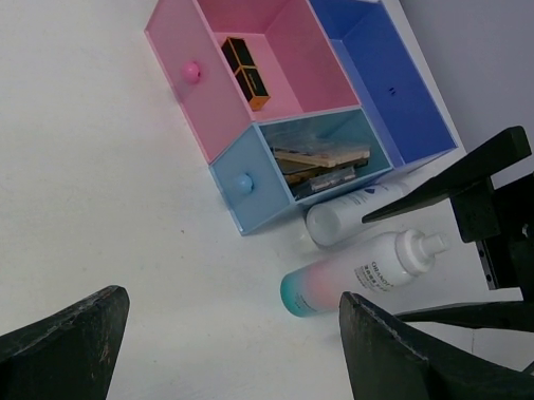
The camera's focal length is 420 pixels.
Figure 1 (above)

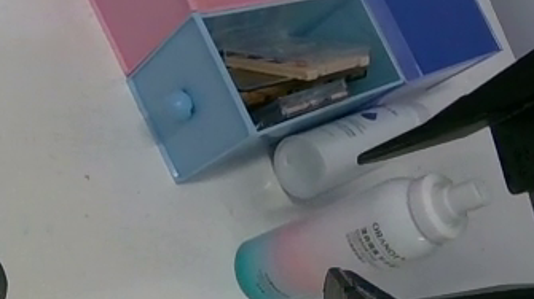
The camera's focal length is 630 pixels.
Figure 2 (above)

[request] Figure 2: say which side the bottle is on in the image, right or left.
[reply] Right.
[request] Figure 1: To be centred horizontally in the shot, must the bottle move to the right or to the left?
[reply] Left.
